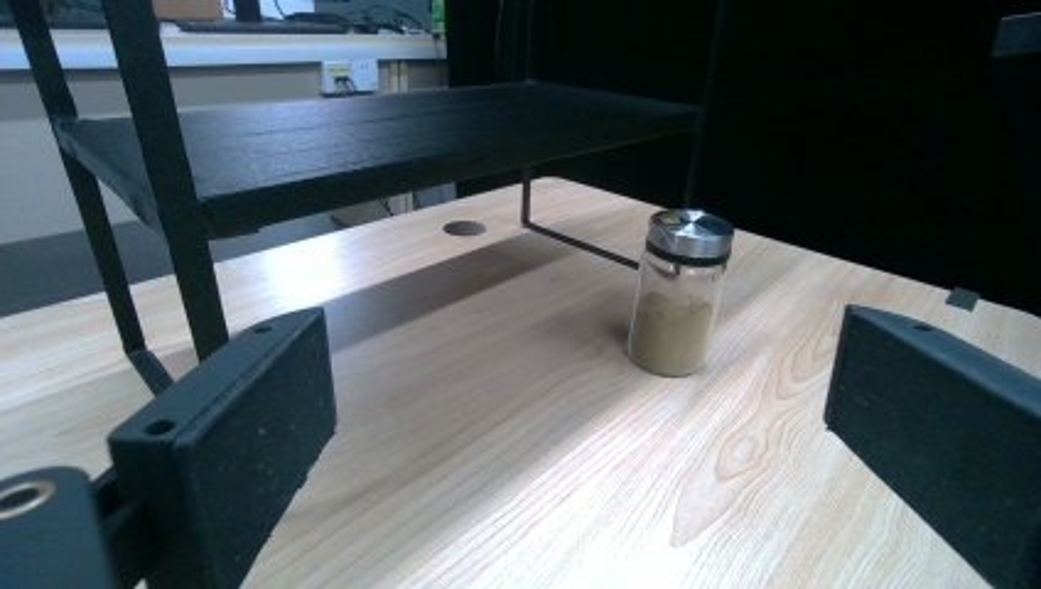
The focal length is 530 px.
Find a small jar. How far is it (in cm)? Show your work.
Pixel: (683, 258)
Endpoints: (660, 374), (695, 211)
Apparent span = sqrt((695 - 660)**2 + (374 - 211)**2) = 167 px
Real span ~ 14.7 cm
Distance from the camera = focal length * real span / apparent span = 530 * 14.7 / 167 = 46.7 cm
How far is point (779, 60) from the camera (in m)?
1.19
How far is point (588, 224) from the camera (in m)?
0.81
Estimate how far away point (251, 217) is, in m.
0.26
